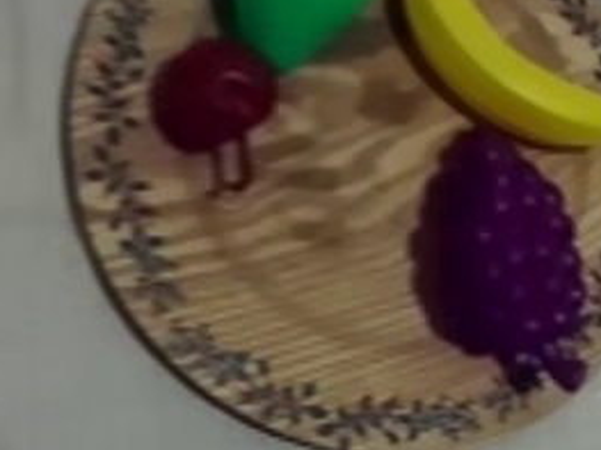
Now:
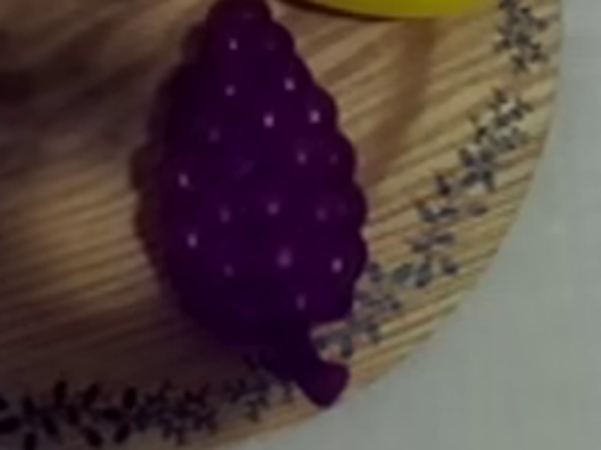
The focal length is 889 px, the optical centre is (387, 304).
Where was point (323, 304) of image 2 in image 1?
[569, 322]
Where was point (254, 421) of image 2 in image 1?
[503, 422]
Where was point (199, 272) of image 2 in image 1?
[491, 299]
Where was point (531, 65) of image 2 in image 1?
out of view
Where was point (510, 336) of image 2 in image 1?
out of view
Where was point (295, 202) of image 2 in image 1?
[547, 253]
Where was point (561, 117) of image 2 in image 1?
out of view
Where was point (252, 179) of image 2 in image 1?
[521, 237]
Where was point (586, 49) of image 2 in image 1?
out of view
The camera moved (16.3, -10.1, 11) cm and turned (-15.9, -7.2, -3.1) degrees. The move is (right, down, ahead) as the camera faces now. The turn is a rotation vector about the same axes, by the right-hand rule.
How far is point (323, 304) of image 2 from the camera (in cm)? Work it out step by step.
Same point in image 1: (569, 322)
Lens distortion: small
With the camera's turn undone = (569, 322) rotated by (15.9, 7.2, 3.1) degrees = (704, 80)
Shift in x = 704 − 323 = 381 px
Pixels from centre = 704 − 387 = 317 px
Depth = (focal length × move right − pixels from centre × move ahead) / shift = (889 × 16.3 − 317 × 11) / 381 = (14490.7 − 3487) / 381 = 11003.7 / 381 = 28.9 cm
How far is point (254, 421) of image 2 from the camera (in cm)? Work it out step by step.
Same point in image 1: (503, 422)
Lens distortion: small
With the camera's turn undone = (503, 422) rotated by (15.9, 7.2, 3.1) degrees = (620, 183)
Shift in x = 620 − 254 = 366 px
Pixels from centre = 620 − 387 = 233 px
Depth = (focal length × move right − pixels from centre × move ahead) / shift = (889 × 16.3 − 233 × 11) / 366 = (14490.7 − 2563) / 366 = 11927.7 / 366 = 32.6 cm
